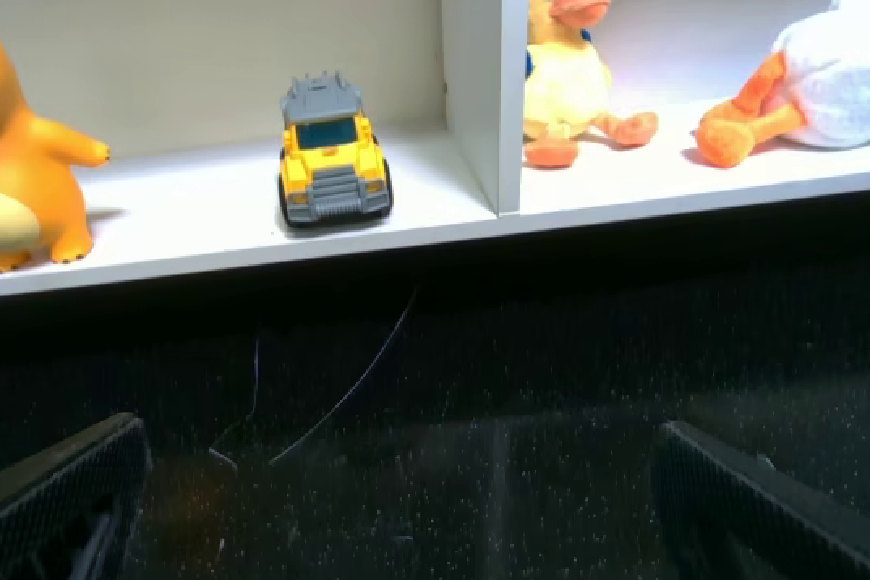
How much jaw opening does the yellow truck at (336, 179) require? I'd put it at 2.1 in.
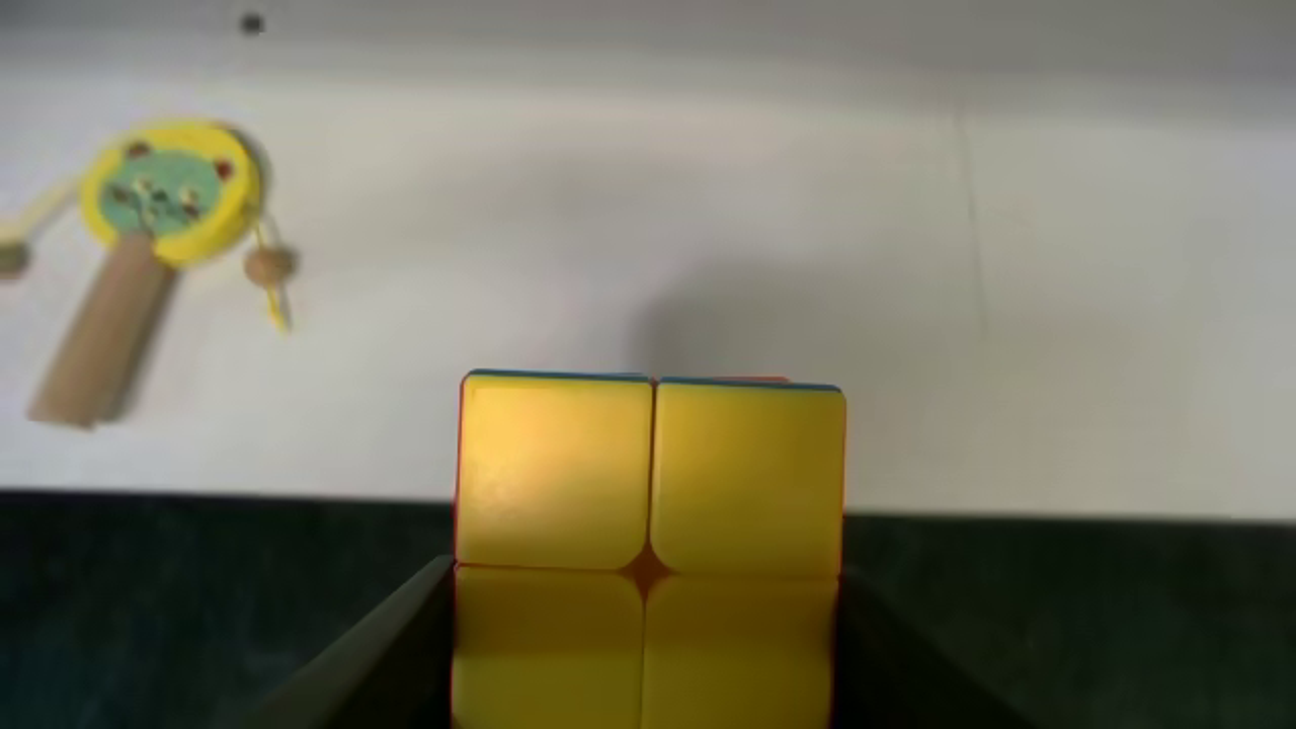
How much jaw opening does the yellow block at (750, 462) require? I'd put it at 1.0 in.
